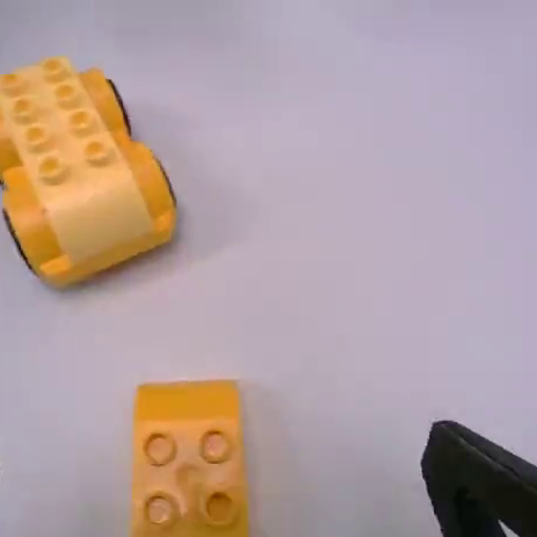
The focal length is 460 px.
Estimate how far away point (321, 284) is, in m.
0.18
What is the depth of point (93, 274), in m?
0.18
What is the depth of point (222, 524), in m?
0.12
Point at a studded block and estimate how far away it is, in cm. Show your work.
Location: (189, 470)
Edges: (132, 467), (245, 467)
Apparent span = 245 - 132 = 113 px
True span ≈ 3.1 cm
Distance = focal length × true span / apparent span = 460 × 3.1 / 113 = 12.6 cm
